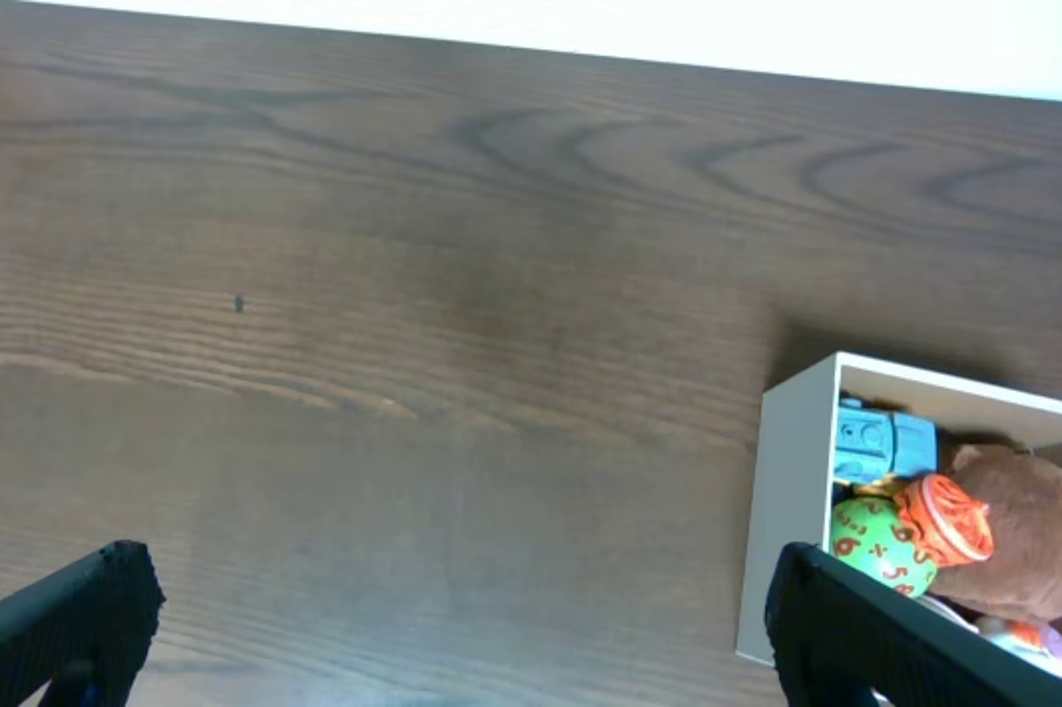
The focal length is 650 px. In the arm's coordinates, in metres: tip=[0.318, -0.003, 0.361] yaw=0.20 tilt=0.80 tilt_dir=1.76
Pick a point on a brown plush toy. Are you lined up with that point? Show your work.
Brown plush toy: pixel (1025, 586)
Where the gripper would land, going straight down: (440, 578)
Gap right in the picture ≈ 0.338 m
Gap up in the picture ≈ -0.002 m
Picture right, in the arm's axes = (cos(yaw), sin(yaw)) = (cos(0.20), sin(0.20)) = (0.980, 0.199)
Picture up, in the arm's axes = (-sin(yaw), cos(yaw)) = (-0.199, 0.980)
Move = gap right × picture right + gap up × picture up = 0.338 × (0.980, 0.199) + (-0.002) × (-0.199, 0.980) = (0.332, 0.065) m
Target = tip + move = (0.318, -0.003) + (0.332, 0.065) = (0.650, 0.062) m
Distance to move = √(0.332² + 0.065²) = 0.338 m
Lined up (within 0.02 m)? 0.338 ≥ 0.02, so no
